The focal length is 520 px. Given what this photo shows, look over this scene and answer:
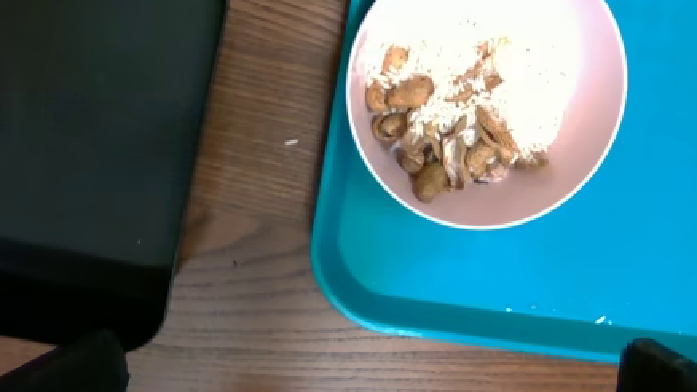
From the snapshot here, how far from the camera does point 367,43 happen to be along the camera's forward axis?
0.716 ft

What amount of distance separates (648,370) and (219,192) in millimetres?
217

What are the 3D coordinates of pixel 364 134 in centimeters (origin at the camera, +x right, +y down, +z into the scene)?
(0.7, -2.7, 22.7)

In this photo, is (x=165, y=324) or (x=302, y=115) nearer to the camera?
(x=302, y=115)

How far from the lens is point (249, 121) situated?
0.26 m

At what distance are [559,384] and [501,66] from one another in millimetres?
194

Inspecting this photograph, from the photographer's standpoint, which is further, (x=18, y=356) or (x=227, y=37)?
(x=18, y=356)

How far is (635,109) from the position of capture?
0.26m

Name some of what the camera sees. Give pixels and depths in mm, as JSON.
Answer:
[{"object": "black tray", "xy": [5, 110], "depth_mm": 250}]

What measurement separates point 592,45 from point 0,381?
231mm

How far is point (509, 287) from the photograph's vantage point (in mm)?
285

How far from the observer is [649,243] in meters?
0.28

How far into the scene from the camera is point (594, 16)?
0.21 metres

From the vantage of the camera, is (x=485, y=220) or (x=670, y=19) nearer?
(x=485, y=220)

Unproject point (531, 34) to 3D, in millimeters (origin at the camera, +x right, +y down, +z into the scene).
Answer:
(85, -75, 233)

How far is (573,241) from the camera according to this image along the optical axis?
0.28 meters

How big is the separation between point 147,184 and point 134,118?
3.3cm

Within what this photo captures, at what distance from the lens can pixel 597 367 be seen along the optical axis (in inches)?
11.92
